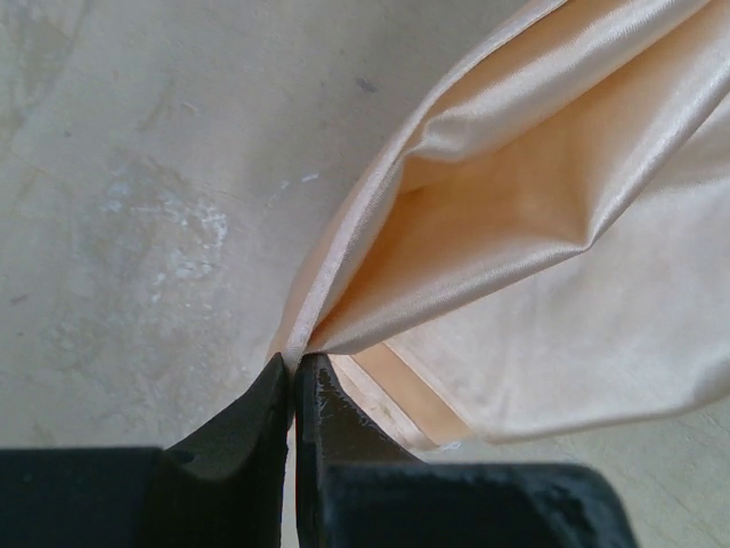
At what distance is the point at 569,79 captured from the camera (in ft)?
0.410

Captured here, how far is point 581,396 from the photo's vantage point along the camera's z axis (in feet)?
0.854

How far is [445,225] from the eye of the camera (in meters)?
0.164

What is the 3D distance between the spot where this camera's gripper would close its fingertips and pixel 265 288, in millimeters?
128

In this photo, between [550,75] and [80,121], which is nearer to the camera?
[550,75]

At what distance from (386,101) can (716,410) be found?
0.771 ft

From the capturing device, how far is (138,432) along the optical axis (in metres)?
0.290

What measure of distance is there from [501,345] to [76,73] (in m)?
0.266

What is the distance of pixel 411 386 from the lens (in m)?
0.263

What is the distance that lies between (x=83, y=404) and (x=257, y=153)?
189 millimetres

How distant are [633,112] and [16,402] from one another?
35.3 cm

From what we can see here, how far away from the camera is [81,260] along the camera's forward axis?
271 mm

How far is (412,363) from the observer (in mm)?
260

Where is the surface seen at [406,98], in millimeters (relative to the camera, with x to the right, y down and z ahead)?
(20, -86, 245)

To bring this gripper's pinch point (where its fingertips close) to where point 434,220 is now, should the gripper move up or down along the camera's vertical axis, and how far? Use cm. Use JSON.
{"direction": "up", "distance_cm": 4.4}

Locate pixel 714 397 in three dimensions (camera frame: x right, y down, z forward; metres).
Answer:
(0.179, 0.064, 0.262)

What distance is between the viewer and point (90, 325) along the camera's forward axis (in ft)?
0.912

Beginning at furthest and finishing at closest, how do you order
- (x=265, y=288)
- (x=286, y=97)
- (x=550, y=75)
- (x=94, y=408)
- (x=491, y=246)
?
(x=94, y=408)
(x=265, y=288)
(x=286, y=97)
(x=491, y=246)
(x=550, y=75)

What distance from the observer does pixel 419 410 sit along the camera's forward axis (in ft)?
0.874

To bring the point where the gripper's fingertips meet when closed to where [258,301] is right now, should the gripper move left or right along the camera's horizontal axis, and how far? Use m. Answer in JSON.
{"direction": "left", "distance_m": 0.041}

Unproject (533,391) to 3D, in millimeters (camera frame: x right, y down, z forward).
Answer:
(87, 61, 261)

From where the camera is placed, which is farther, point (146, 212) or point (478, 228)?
point (146, 212)

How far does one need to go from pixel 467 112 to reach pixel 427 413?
181 mm

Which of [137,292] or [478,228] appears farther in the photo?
[137,292]

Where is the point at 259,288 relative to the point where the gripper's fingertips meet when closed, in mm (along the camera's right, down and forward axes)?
(-40, -19, 121)

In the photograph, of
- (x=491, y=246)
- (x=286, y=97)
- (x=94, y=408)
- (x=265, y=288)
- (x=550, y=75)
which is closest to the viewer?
(x=550, y=75)

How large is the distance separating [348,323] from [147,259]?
6.81 inches
